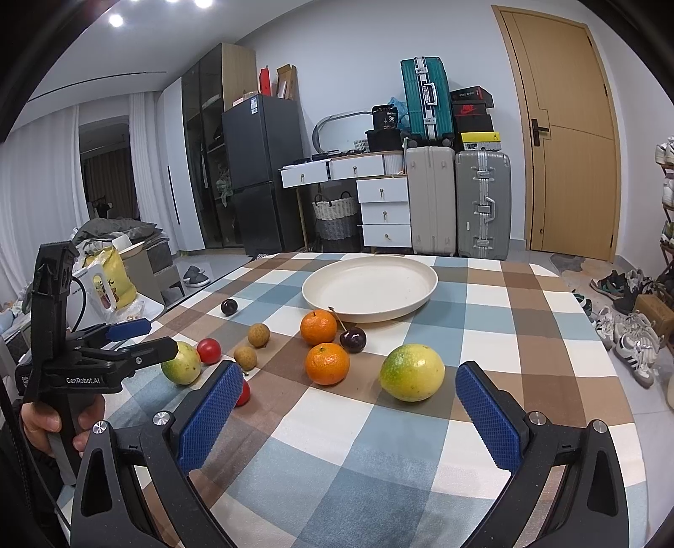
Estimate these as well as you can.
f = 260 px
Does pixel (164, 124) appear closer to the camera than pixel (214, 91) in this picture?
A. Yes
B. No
B.
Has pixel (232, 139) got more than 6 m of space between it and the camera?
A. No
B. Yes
A.
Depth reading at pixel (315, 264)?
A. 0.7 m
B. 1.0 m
A.
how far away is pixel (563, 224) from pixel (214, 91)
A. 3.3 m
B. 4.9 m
B.
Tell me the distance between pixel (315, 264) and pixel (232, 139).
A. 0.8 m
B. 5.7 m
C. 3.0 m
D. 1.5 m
C.
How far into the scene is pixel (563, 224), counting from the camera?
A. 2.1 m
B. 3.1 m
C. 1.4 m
A.
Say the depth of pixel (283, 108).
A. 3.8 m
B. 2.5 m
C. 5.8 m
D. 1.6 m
B.
